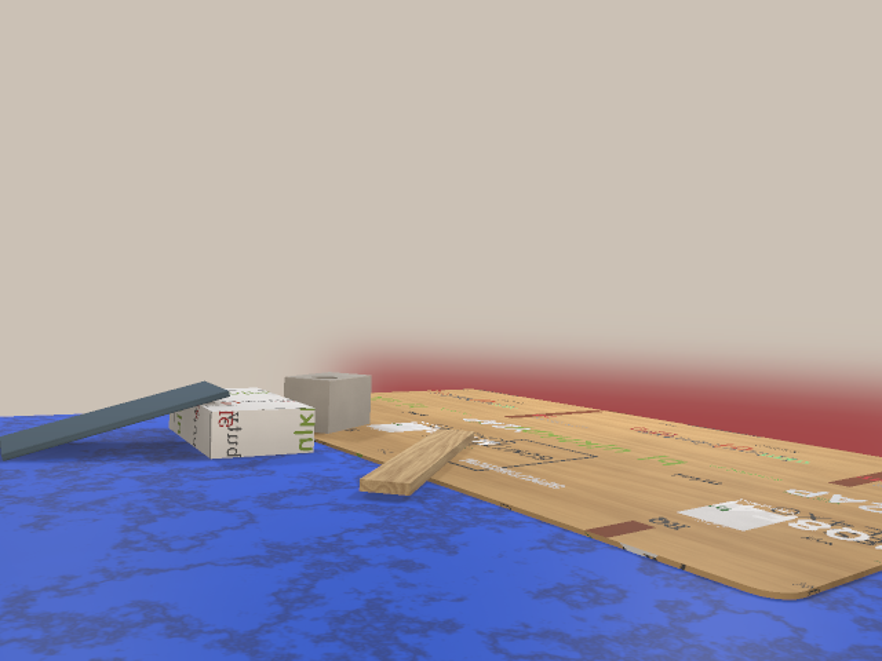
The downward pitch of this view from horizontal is 2 degrees.
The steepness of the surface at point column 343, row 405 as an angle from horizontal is 90 degrees.
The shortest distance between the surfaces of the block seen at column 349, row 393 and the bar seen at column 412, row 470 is 77 millimetres.
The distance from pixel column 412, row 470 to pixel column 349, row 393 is 195 millimetres.
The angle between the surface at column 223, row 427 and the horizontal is 90 degrees.
